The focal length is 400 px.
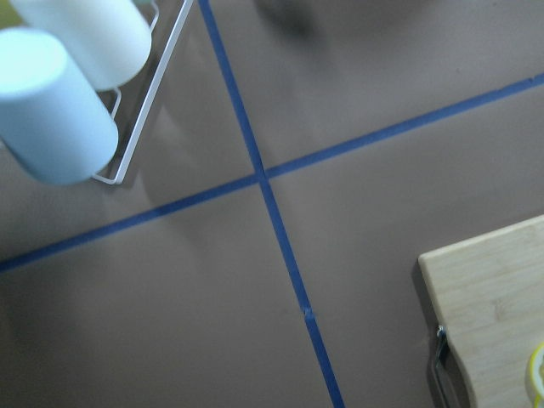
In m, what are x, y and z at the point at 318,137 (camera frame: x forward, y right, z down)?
(0.376, 0.044, -0.066)

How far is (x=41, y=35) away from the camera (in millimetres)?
249

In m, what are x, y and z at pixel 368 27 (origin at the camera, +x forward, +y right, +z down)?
(0.377, 0.091, -0.170)

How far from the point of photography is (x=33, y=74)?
239 mm

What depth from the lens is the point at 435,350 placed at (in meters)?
0.362

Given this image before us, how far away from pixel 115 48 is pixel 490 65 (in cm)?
32.7

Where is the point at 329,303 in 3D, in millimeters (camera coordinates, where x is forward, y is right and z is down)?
(370, 53, 90)

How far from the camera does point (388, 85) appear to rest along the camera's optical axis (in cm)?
37.4

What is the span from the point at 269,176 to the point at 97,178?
0.165 metres

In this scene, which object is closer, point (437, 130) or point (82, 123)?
point (82, 123)

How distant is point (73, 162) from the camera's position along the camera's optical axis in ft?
0.915

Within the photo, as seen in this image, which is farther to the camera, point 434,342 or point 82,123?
point 434,342

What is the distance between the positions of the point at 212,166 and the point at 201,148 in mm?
20

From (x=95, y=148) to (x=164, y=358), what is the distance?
8.25 inches

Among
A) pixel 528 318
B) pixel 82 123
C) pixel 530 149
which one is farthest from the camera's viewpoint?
pixel 530 149

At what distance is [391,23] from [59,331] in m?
0.435

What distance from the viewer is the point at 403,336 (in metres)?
0.364

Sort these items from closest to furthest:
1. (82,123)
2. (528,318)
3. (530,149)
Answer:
(82,123) → (528,318) → (530,149)

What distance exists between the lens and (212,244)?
1.241ft

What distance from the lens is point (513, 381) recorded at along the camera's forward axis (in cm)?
34.1

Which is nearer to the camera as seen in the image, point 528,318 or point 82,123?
point 82,123

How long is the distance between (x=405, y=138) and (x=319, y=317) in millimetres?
186

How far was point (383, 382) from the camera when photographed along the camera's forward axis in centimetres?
36.4
